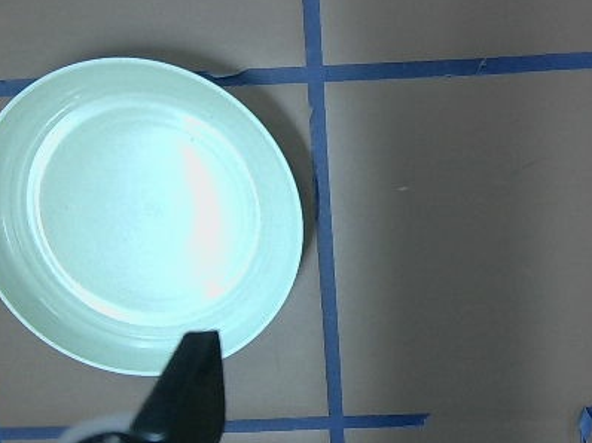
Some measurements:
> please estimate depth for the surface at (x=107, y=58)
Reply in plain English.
15.6 in from the camera.
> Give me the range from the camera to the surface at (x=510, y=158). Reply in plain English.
Its depth is about 16.1 in.
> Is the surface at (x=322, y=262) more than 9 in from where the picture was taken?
Yes
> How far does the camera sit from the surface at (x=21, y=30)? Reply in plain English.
Depth: 16.6 in.
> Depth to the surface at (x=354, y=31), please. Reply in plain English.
Approximately 15.7 in.
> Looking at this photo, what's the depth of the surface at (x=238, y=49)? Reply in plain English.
Close to 16.1 in.
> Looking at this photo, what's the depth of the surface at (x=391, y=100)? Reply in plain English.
I'd say 16.1 in.
